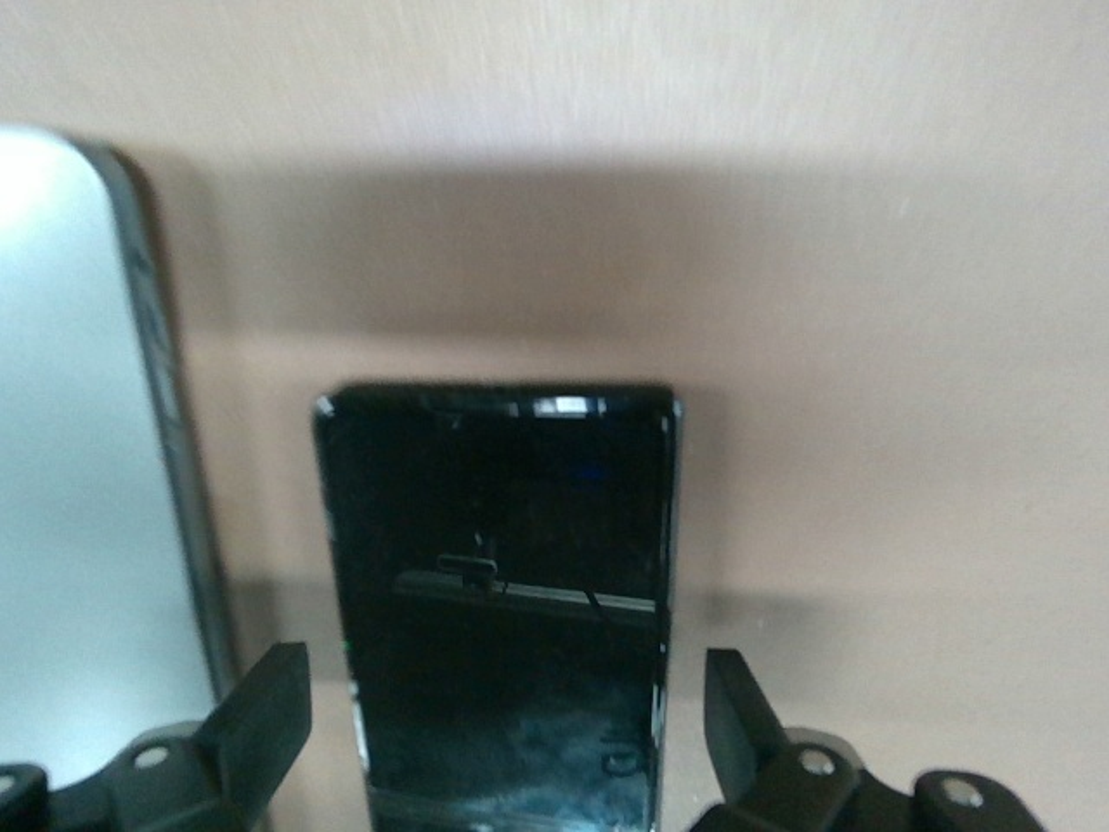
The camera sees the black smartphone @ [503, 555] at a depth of 13.6 cm.
